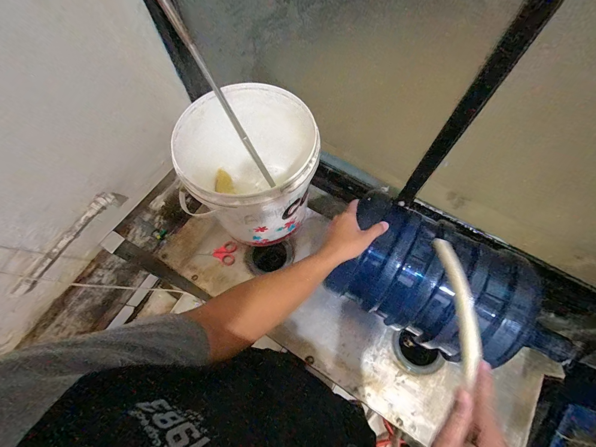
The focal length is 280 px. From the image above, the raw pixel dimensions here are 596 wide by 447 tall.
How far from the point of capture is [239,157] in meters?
0.818

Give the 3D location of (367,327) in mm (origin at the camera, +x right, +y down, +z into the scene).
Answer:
(175, 265, 708)

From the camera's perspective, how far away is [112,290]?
1161 millimetres

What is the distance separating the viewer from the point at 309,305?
0.743 meters

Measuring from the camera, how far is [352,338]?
0.703 metres

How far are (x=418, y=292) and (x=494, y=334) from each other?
0.135 metres

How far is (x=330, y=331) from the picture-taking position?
2.341 ft

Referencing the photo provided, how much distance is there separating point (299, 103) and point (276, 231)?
0.313 metres

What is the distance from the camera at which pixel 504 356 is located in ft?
1.579

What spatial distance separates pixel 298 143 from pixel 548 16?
0.517 m

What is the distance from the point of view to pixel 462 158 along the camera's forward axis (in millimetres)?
1022

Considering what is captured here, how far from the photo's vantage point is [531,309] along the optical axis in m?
0.476

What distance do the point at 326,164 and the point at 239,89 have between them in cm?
27.8

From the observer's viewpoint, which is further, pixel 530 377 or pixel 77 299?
pixel 77 299

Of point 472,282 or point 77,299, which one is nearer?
point 472,282

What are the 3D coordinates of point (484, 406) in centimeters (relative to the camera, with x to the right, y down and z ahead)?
(21.0, 20.6, 31.5)

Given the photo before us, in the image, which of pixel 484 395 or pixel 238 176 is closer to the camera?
pixel 484 395

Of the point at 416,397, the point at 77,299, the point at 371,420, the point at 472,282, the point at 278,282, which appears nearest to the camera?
the point at 278,282

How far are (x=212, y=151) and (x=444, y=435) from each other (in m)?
0.733

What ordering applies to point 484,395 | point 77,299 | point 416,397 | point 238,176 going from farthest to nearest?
point 77,299
point 238,176
point 416,397
point 484,395

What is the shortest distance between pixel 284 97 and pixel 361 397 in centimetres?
72.0

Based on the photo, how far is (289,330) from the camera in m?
0.709

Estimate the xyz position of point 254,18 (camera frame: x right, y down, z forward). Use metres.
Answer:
(-0.084, -0.395, 0.537)
